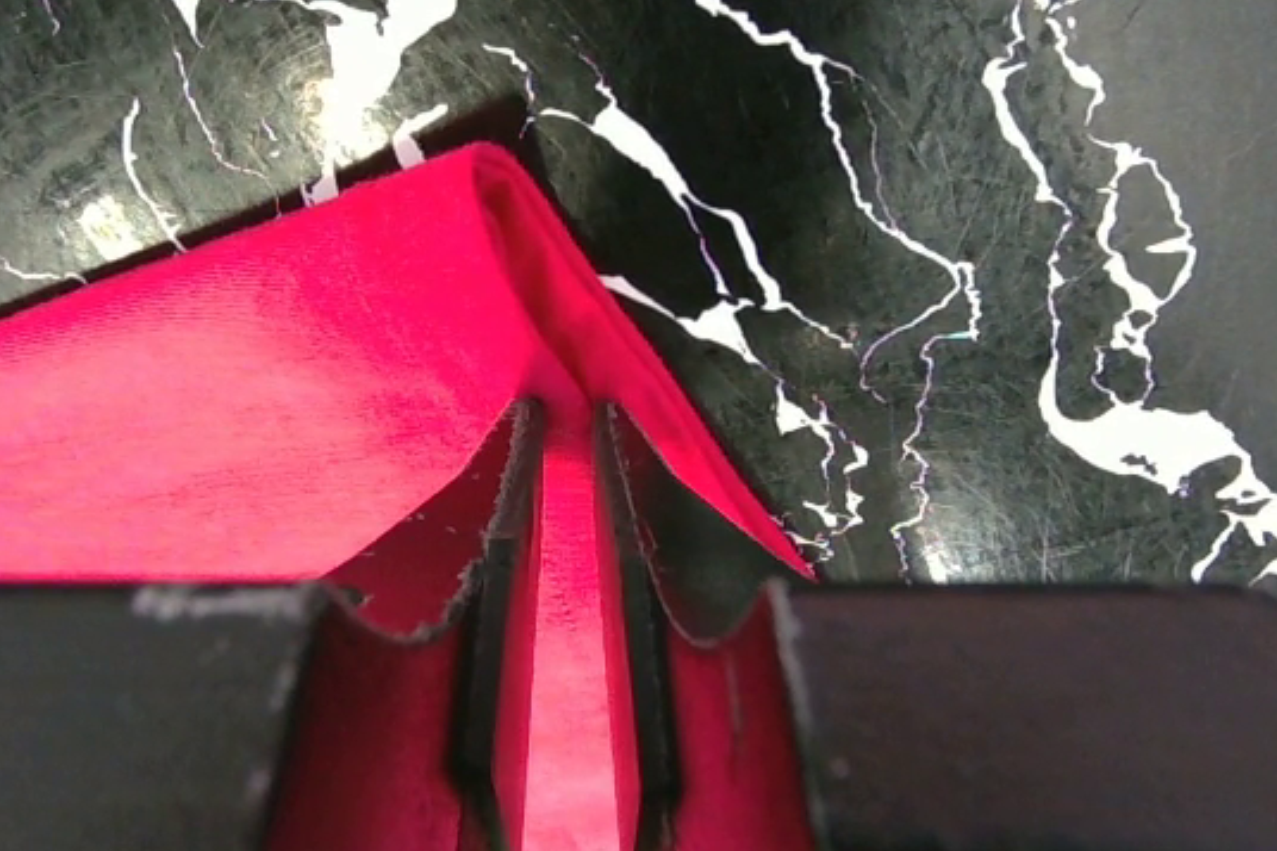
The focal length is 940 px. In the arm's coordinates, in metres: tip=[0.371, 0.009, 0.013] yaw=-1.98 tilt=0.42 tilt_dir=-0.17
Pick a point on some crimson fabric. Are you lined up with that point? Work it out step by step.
Crimson fabric: pixel (220, 413)
Spot straight below the gripper: (567, 418)
Offset right in the image ≈ -0.060 m
Offset up in the image ≈ -0.003 m
Image right, in the arm's axes = (cos(yaw), sin(yaw)) = (cos(-1.98), sin(-1.98)) = (-0.398, -0.917)
Image up, in the arm's axes = (-sin(yaw), cos(yaw)) = (0.917, -0.398)
Move = offset right × image right + offset up × image up = -0.060 × (-0.398, -0.917) + (-0.003) × (0.917, -0.398) = (0.021, 0.056) m
Target = tip + move = (0.371, 0.009) + (0.021, 0.056) = (0.392, 0.065) m
Distance to move = √(0.021² + 0.056²) = 0.060 m
Lined up (within 0.02 m)? 0.060 ≥ 0.02, so no
